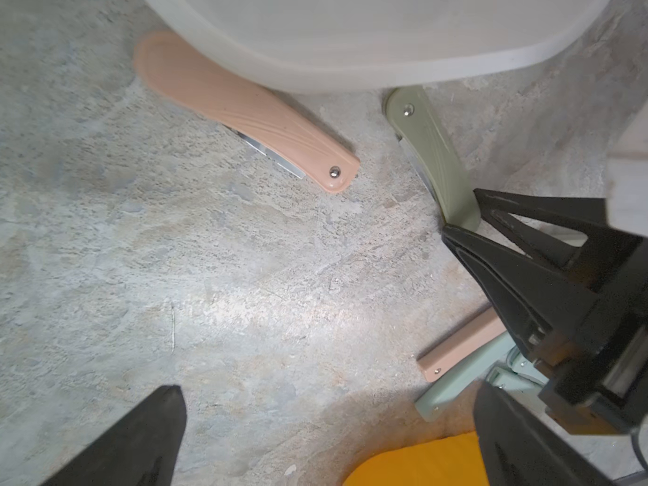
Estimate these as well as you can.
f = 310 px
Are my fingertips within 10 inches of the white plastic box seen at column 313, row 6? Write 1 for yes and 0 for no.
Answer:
1
